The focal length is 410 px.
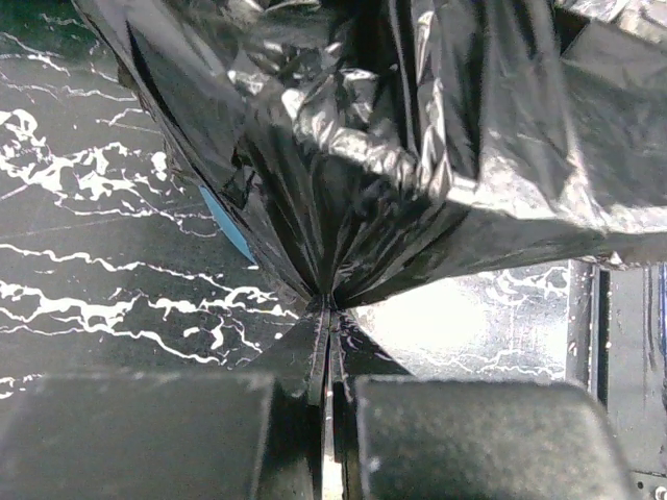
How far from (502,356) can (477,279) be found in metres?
0.071

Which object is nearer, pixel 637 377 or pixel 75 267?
pixel 75 267

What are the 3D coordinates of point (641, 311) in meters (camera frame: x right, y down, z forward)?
(0.300, 0.057, 0.393)

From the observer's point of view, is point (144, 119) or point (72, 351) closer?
point (72, 351)

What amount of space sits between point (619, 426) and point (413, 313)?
0.216 metres

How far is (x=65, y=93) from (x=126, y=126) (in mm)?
56

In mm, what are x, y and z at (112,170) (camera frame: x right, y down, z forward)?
(-180, -68, 326)

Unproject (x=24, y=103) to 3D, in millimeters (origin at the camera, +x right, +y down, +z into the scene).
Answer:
(-251, -121, 325)

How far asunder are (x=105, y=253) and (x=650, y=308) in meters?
0.498

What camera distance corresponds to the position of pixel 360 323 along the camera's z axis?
33.8cm

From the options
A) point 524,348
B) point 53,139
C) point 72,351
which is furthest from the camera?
point 524,348

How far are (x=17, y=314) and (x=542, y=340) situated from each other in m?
0.427

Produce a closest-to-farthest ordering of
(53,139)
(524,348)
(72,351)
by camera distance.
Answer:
(72,351)
(53,139)
(524,348)

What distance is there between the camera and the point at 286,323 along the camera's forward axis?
32.6 centimetres

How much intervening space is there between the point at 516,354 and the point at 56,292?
0.378 metres

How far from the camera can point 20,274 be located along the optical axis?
296 mm

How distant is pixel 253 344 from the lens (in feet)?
1.041

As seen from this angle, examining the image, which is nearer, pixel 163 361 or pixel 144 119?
pixel 163 361

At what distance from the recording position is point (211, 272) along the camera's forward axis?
1.061ft

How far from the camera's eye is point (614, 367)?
375mm

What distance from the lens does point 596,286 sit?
394mm

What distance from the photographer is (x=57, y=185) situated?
0.315 meters

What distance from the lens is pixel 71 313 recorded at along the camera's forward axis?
0.974 ft
